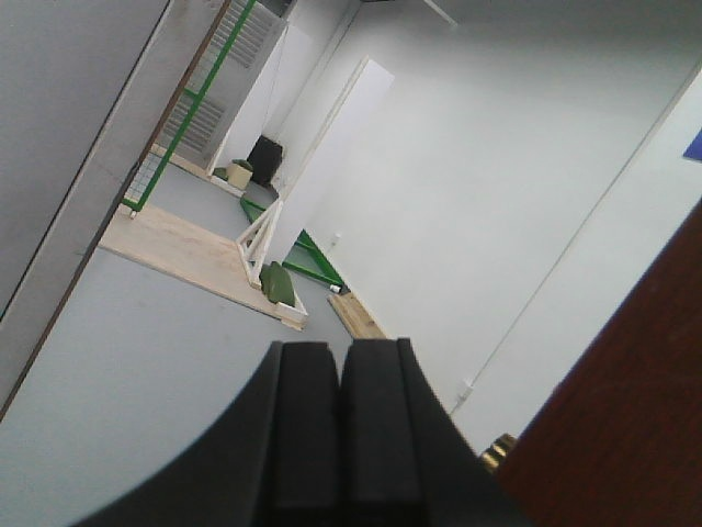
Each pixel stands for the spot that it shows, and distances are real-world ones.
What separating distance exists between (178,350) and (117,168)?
2033mm

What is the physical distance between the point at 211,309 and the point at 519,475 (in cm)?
271.9

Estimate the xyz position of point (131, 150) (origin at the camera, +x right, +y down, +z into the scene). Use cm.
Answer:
(-16.3, -7.0, 42.6)

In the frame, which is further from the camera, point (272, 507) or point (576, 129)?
point (576, 129)

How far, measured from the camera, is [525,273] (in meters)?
2.748

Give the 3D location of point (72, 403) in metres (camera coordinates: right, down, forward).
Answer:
(-0.846, 0.518, 1.739)

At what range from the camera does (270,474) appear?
0.079 m

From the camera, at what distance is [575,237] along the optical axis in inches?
98.38

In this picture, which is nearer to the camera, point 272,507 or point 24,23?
point 272,507

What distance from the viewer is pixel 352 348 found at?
11.9cm

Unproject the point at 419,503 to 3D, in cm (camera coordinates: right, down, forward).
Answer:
(1.1, 3.5, 7.4)

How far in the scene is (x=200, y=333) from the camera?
2.557 metres

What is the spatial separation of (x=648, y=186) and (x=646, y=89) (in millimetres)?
565

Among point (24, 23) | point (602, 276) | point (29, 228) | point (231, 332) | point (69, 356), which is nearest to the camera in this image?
point (24, 23)

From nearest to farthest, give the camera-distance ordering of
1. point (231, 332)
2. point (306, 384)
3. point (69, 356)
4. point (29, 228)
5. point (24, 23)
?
1. point (306, 384)
2. point (24, 23)
3. point (29, 228)
4. point (69, 356)
5. point (231, 332)

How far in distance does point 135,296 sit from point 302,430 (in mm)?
2629

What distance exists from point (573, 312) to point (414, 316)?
1158mm

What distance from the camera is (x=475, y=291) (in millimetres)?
2981

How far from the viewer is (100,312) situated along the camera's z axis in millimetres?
2272

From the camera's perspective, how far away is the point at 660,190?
230.5cm

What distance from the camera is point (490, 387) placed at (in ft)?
8.233

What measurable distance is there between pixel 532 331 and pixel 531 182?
90.9 centimetres

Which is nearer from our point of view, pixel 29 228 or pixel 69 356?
pixel 29 228
